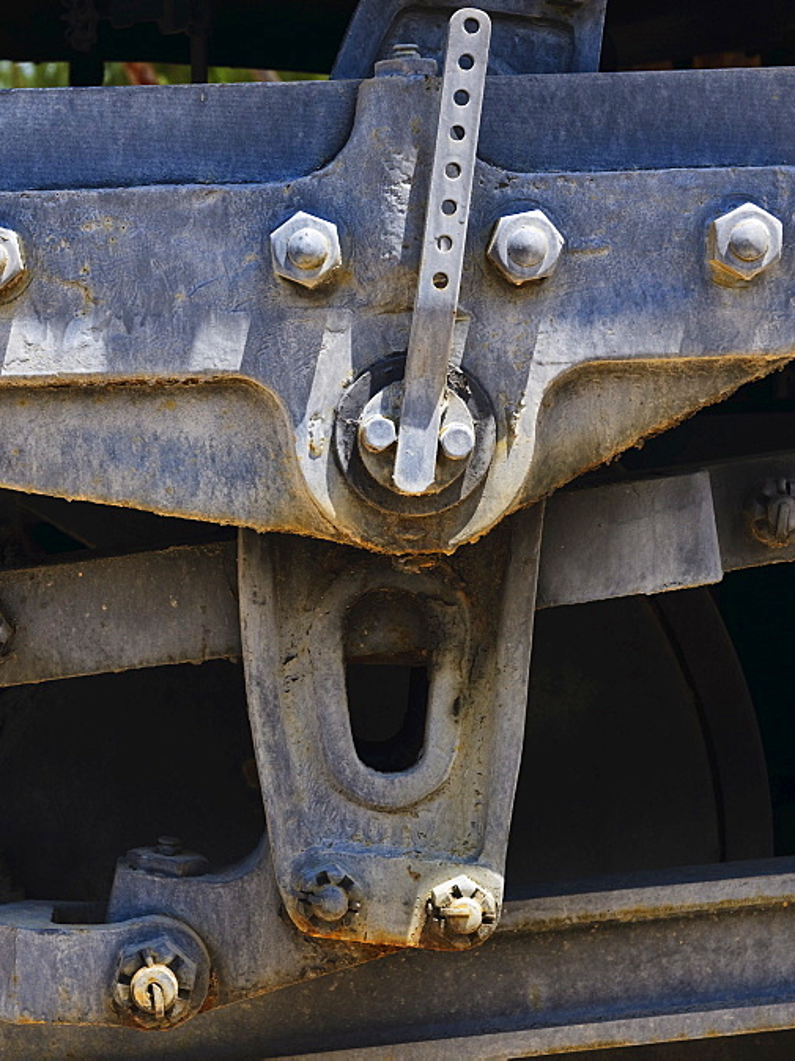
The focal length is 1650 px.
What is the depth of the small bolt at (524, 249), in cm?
144.4
